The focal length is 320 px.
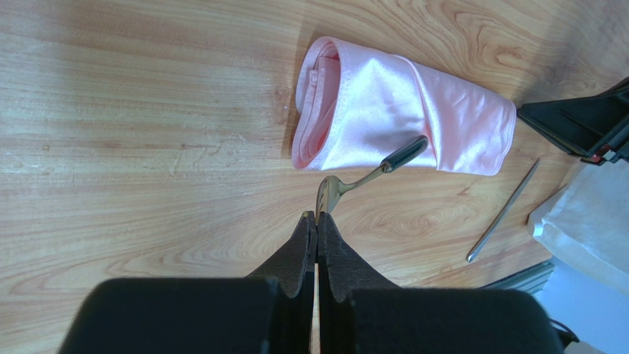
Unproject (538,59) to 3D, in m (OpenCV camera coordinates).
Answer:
(0.253, -0.139, 0.364)

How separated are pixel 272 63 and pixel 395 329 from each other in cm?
19.4

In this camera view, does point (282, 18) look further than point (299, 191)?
No

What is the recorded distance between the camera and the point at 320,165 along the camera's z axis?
22.7 cm

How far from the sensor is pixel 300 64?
0.691 feet

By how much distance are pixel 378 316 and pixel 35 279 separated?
8.85 inches

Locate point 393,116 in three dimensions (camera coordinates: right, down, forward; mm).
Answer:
(57, -48, 243)

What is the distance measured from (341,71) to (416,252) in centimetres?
27.6

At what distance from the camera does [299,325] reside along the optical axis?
4.9 cm

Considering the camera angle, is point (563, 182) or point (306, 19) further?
point (563, 182)

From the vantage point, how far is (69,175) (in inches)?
6.53

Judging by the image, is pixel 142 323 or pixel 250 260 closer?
pixel 142 323

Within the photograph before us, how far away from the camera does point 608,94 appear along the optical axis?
31.7 centimetres

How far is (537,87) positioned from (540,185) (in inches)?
8.33

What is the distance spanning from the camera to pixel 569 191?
0.544m

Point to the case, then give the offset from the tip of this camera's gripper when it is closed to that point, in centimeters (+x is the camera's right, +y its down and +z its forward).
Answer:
(414,118), offset (7.7, -6.9, 10.7)

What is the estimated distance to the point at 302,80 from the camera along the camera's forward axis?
0.214m

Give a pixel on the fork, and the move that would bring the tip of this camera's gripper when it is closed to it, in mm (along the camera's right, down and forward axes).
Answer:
[328, 196], offset (5, -11, 8)

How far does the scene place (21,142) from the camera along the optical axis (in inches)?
5.92
